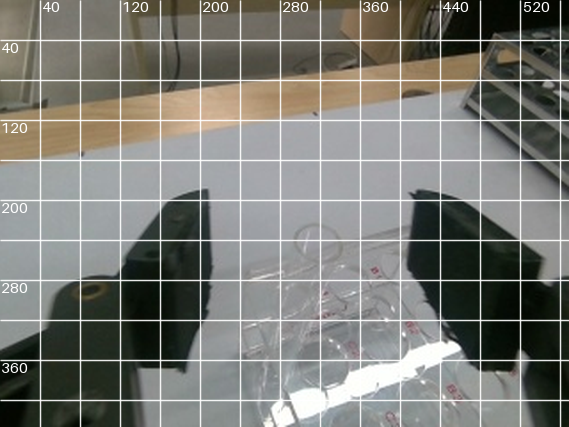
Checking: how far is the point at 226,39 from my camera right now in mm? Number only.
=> 1985
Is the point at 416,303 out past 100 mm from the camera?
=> yes
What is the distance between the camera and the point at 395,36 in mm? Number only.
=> 1765
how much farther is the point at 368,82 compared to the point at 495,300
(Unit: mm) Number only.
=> 368
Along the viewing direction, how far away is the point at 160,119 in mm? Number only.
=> 355
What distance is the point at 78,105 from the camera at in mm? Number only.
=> 355
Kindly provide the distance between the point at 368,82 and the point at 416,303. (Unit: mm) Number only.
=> 298
